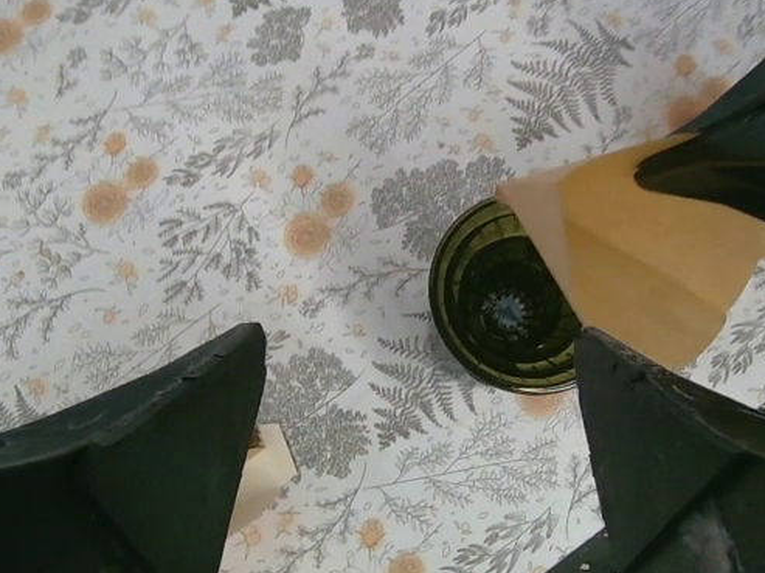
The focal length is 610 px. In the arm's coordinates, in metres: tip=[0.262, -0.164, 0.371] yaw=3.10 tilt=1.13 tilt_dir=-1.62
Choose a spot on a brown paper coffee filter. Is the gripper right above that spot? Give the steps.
Brown paper coffee filter: pixel (650, 267)
Spot straight below the gripper: (409, 395)
Error right in the picture ≈ 0.085 m
Error up in the picture ≈ 0.035 m
Picture right, in the arm's axes = (cos(yaw), sin(yaw)) = (cos(3.10), sin(3.10)) = (-0.999, 0.042)
Picture up, in the arm's axes = (-sin(yaw), cos(yaw)) = (-0.042, -0.999)
Move = error right × picture right + error up × picture up = 0.085 × (-0.999, 0.042) + 0.035 × (-0.042, -0.999) = (-0.086, -0.031) m
New position = tip + move = (0.262, -0.164) + (-0.086, -0.031) = (0.176, -0.195) m
Length of the move = √((-0.086)² + (-0.031)²) = 0.091 m
Lined up (within 0.02 m)? 0.091 ≥ 0.02, so no
